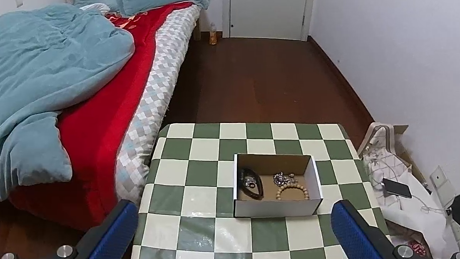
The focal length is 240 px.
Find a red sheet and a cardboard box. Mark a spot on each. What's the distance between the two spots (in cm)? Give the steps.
Red sheet: pixel (93, 128), depth ≈ 58.1 cm
Cardboard box: pixel (266, 165), depth ≈ 53.7 cm
Offset in the image plane ≈ 47.7 cm
Depth offset = 58.1 - 53.7 = 4.4 cm
Total distance = sqrt(offset in the image plane^2 + depth offset^2) = sqrt(47.7^2 + 4.4^2) = 47.9 cm
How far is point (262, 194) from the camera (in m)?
0.513
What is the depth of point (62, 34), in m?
0.853
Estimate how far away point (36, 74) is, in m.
0.559
